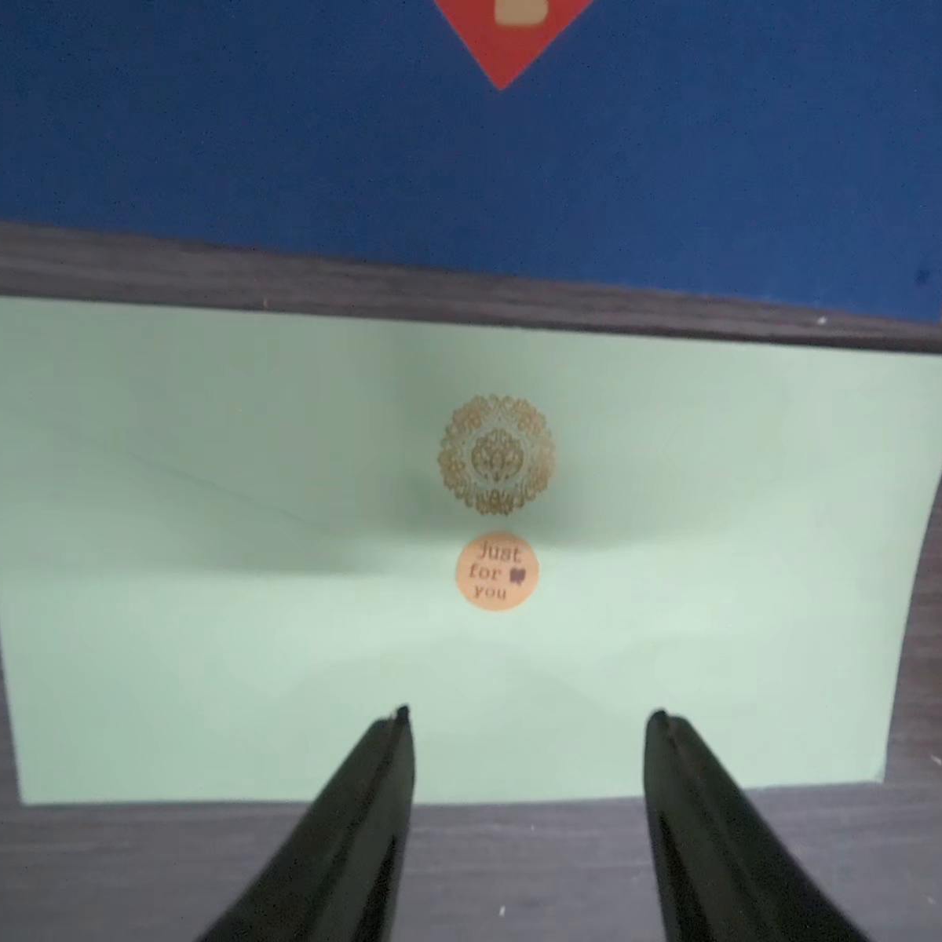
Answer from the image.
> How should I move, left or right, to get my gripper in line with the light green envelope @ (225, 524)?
Left.
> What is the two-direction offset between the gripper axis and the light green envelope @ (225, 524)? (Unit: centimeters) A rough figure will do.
Left: 6 cm / up: 2 cm.
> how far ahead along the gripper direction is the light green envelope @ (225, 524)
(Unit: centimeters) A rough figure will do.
4 cm.
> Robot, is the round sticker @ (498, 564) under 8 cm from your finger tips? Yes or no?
Yes.
